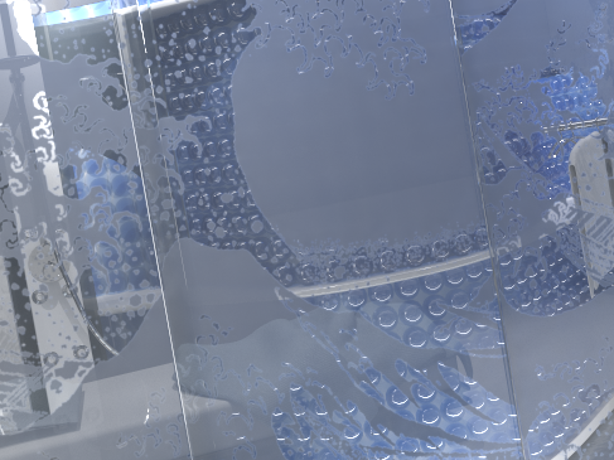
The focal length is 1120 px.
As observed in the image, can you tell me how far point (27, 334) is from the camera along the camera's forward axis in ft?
11.1

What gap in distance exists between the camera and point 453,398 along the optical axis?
3.72 m

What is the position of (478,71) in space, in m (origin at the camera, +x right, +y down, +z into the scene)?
(0.57, -0.52, 3.64)

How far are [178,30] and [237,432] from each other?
1.25 metres

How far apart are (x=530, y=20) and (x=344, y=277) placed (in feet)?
3.48

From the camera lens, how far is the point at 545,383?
3.77m

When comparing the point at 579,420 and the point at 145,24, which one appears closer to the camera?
the point at 145,24

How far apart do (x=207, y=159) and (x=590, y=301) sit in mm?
1398

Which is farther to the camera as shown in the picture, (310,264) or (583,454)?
(583,454)

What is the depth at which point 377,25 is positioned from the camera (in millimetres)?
3568

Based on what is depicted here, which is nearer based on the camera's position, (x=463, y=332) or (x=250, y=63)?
(x=250, y=63)

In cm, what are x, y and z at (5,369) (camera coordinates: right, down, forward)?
(-87, 40, 338)

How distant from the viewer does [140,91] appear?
340 centimetres

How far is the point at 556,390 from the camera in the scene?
12.4ft

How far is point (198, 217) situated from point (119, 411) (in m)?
0.62

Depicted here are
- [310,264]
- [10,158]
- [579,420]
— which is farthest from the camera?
[579,420]

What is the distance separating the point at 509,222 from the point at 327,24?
897 millimetres

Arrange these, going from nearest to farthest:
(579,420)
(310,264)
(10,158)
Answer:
(10,158) < (310,264) < (579,420)

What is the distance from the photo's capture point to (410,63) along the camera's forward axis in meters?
3.60

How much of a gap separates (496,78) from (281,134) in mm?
747

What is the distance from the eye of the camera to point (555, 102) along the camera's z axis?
3716 mm

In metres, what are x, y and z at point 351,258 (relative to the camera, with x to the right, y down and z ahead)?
(0.14, 0.09, 3.60)

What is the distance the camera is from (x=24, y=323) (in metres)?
3.39
